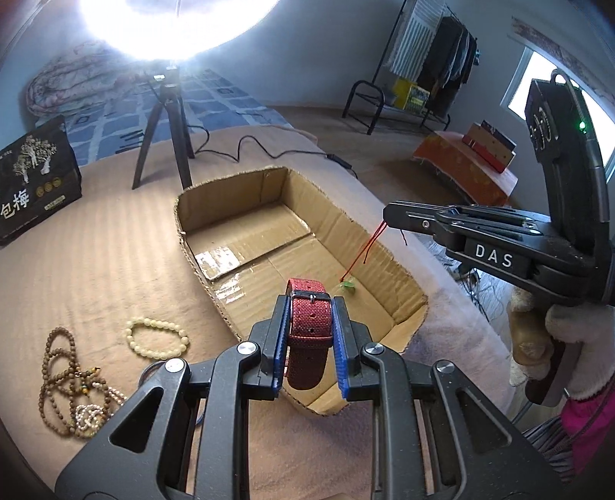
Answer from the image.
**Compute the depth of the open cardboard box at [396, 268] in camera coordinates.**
about 24.9 centimeters

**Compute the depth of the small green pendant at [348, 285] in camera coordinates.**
about 28.0 centimeters

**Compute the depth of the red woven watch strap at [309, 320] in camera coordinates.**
about 10.2 centimeters

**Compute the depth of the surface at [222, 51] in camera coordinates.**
about 105.5 centimeters

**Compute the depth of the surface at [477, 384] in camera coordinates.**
about 22.7 centimeters

